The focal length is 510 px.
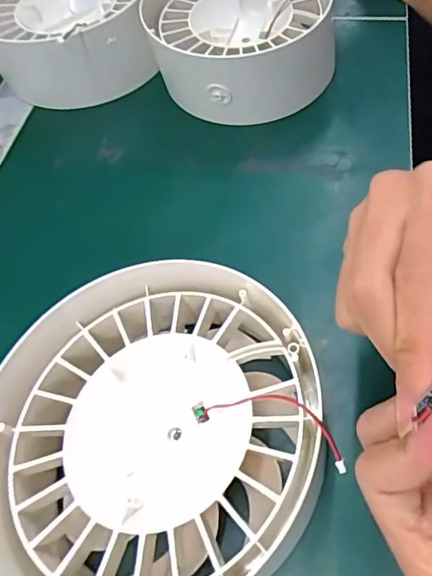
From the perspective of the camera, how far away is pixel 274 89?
34.3 cm

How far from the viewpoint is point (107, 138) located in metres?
0.389

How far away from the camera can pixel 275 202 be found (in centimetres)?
33.5

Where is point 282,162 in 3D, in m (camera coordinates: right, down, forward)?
(0.049, -0.092, 0.349)

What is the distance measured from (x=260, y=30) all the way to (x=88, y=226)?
198 millimetres

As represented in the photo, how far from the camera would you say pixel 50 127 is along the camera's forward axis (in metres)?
0.414

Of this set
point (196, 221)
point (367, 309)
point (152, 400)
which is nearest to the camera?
point (367, 309)

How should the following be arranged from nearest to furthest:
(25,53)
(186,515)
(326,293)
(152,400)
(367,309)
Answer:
1. (367,309)
2. (186,515)
3. (152,400)
4. (326,293)
5. (25,53)

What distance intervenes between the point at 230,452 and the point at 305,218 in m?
0.157

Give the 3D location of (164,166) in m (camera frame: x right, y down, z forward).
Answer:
(-0.033, -0.090, 0.365)

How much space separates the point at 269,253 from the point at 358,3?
262 millimetres

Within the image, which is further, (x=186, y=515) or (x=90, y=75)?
(x=90, y=75)

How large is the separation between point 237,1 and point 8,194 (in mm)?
226

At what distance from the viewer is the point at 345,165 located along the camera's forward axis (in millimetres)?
337

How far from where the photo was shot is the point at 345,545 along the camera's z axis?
0.808 ft

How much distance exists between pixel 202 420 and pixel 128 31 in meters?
0.285

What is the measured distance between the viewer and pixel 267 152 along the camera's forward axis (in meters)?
0.355

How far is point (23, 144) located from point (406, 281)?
34.1cm

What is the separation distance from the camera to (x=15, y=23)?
40.2 cm

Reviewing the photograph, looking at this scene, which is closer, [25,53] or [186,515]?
[186,515]

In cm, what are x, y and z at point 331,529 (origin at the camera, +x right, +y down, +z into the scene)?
(5.8, 10.9, 25.0)

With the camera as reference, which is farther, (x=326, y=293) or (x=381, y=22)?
(x=381, y=22)

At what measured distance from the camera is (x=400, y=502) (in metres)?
0.171
